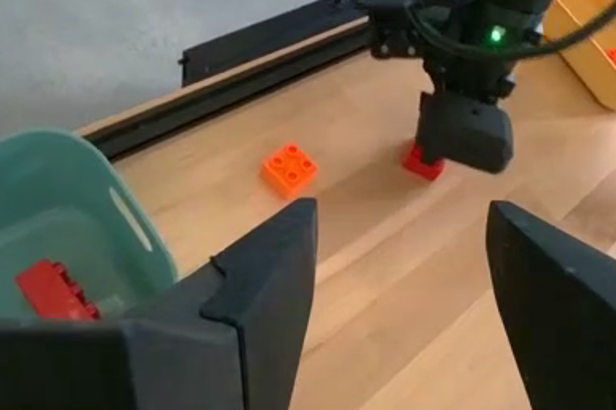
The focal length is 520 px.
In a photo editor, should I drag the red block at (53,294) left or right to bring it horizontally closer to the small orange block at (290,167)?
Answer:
right
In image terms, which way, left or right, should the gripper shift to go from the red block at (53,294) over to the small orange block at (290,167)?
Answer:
right
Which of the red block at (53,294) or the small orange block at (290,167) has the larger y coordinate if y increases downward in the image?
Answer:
the red block
